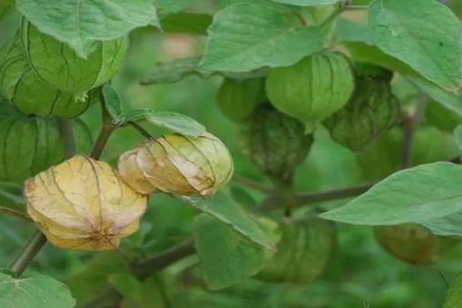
Operator: Depth-wise, the unripe green fruit located at (x=70, y=63) or the stem located at (x=331, y=194): which comes first? Use a full sentence.
Robot: Comparing how far the unripe green fruit located at (x=70, y=63) and the stem located at (x=331, y=194) are from the camera, the nearer is the unripe green fruit.
Operator: Depth estimate for the shaded leaf located at (x=257, y=38), please. Report lengths in cm. Use a full sentence.
Robot: The camera is separated from the shaded leaf located at (x=257, y=38) by 63.9 cm.
Operator: For this image, determine the depth of the ripe yellow husk located at (x=84, y=204). Report lengths in cm. Use a full sentence.
Robot: The ripe yellow husk located at (x=84, y=204) is at a depth of 58.5 cm.
